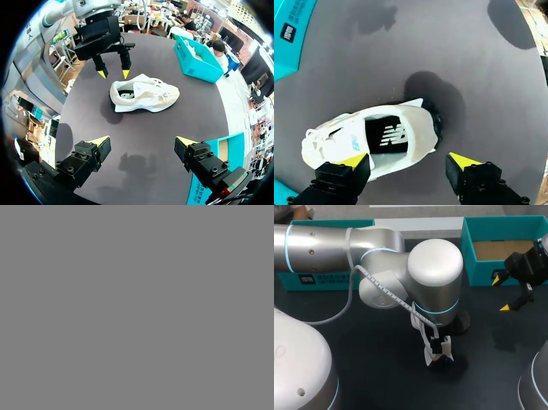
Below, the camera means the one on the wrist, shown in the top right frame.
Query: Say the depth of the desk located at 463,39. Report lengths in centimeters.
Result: 24.3cm, roughly.
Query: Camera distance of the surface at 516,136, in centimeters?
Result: Around 21.3cm.
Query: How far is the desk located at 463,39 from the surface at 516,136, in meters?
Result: Estimated: 0.221m.
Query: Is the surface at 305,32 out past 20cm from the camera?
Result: Yes
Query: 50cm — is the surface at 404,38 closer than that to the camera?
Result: Yes
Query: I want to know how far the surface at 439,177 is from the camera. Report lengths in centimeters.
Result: I'd estimate 23.0cm.
